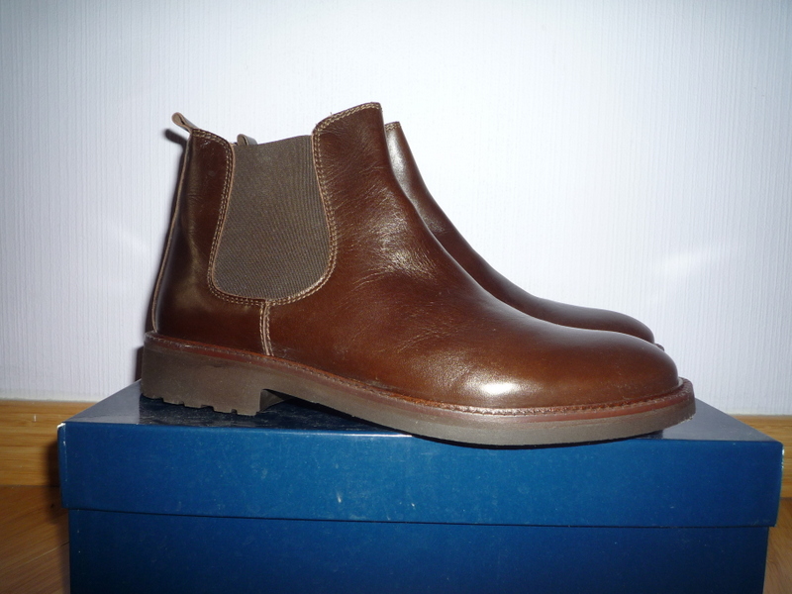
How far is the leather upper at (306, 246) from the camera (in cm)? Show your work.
Opposite edges: (152, 315), (678, 371)
Physical size: about 28.5 cm
Size in pixels = sqrt((678 - 152)^2 + (371 - 315)^2) = 529 px
Focal length: about 570 px
Depth = focal length * physical size / size in pixels = 570 * 28.5 / 529 = 30.7 cm
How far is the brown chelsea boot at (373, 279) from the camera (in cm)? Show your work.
Opposite edges: (143, 337), (696, 407)
Physical size: about 30.1 cm
Size in pixels = sqrt((696 - 143)^2 + (407 - 337)^2) = 557 px
Depth = focal length * physical size / size in pixels = 570 * 30.1 / 557 = 30.8 cm
